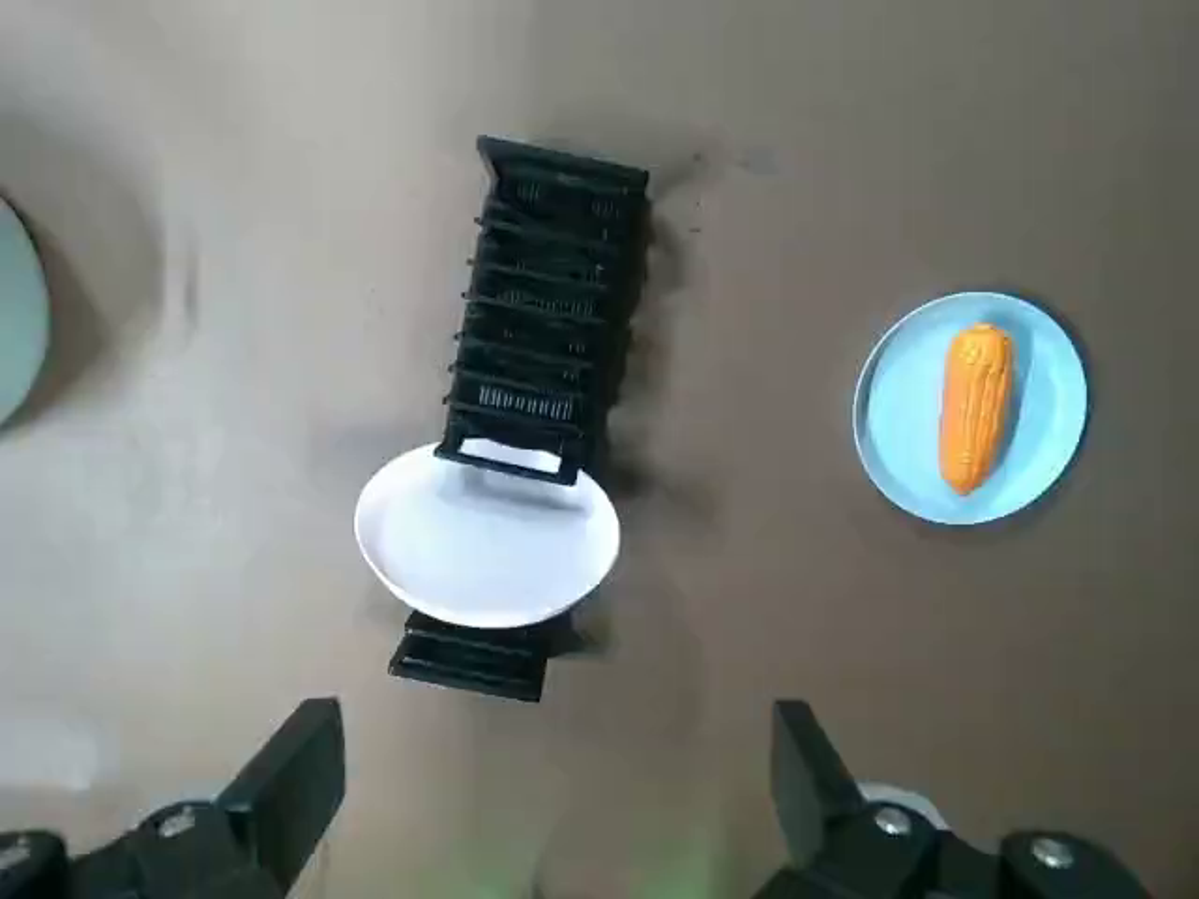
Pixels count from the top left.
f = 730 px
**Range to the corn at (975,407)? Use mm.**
The depth is 549 millimetres.

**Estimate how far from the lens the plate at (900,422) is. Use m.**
Its depth is about 0.589 metres.

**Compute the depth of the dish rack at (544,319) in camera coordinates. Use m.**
0.547 metres from the camera.

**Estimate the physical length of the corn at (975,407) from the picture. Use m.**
Approximately 0.132 metres.

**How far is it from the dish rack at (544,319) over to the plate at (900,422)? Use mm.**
I get 299 millimetres.

